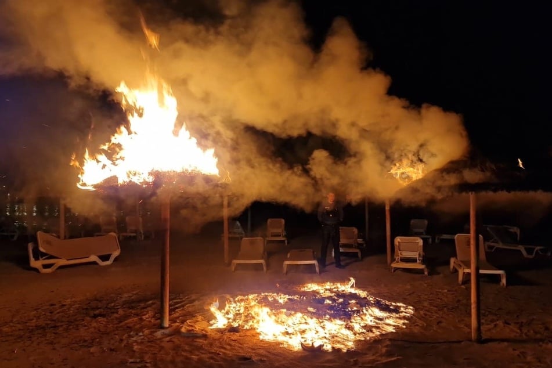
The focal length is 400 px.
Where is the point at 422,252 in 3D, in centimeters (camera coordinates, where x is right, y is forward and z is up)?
(382, 1034, -178)

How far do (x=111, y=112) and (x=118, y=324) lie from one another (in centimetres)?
946

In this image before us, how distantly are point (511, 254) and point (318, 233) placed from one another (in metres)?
8.57

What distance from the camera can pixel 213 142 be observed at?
12180 mm

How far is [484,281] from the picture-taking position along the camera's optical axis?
9133 millimetres

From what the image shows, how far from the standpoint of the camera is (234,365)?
15.9ft

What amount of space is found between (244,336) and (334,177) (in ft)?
24.9

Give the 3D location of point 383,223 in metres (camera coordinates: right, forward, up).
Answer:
(5.92, 21.73, -2.18)

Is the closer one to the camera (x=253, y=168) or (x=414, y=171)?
(x=414, y=171)

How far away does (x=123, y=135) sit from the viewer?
6.64 meters

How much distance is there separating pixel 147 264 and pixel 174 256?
1448 mm

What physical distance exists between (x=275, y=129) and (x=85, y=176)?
20.9ft

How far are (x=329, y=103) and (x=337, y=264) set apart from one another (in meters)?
4.42

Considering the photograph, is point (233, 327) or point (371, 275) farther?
point (371, 275)

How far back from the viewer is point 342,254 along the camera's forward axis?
13039mm

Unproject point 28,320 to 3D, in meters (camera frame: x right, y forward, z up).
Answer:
(-4.13, 6.60, -2.27)

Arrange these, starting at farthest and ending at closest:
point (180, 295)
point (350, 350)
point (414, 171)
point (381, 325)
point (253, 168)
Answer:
point (253, 168)
point (414, 171)
point (180, 295)
point (381, 325)
point (350, 350)

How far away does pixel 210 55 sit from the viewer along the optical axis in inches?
368

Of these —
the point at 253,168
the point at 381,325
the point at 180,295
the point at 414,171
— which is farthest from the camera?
the point at 253,168

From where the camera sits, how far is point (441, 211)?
22.3m

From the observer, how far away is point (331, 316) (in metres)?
6.59

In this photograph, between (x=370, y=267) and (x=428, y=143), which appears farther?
(x=370, y=267)

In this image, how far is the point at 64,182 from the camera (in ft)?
48.9
